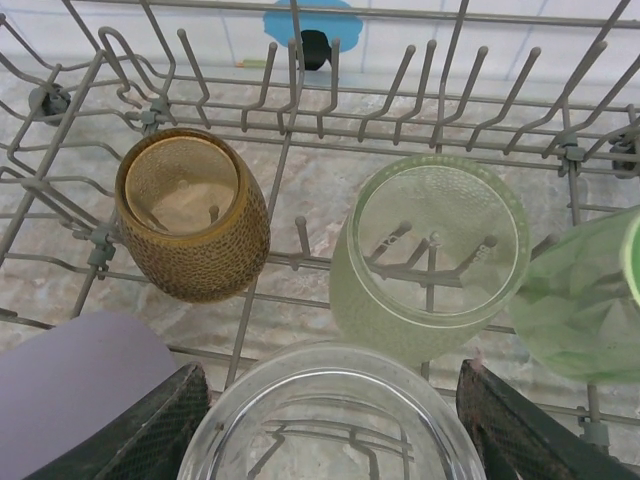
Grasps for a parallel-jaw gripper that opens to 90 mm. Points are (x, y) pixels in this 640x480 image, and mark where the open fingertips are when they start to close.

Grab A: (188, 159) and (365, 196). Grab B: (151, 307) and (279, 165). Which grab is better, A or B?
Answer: B

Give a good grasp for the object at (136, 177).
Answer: [[147, 291], [241, 149]]

